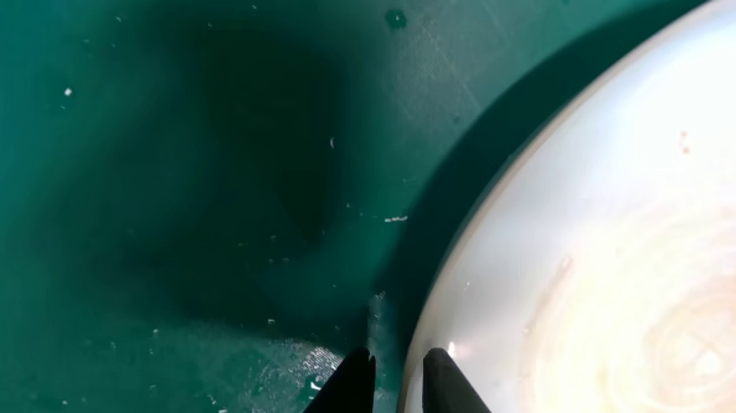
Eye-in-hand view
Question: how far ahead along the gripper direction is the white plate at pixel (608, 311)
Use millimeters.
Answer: The approach-axis offset between the TCP and the white plate at pixel (608, 311) is 13 millimeters.

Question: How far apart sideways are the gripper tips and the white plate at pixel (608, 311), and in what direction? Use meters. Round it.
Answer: To line the gripper up with the white plate at pixel (608, 311), it needs to move 0.06 meters to the right.

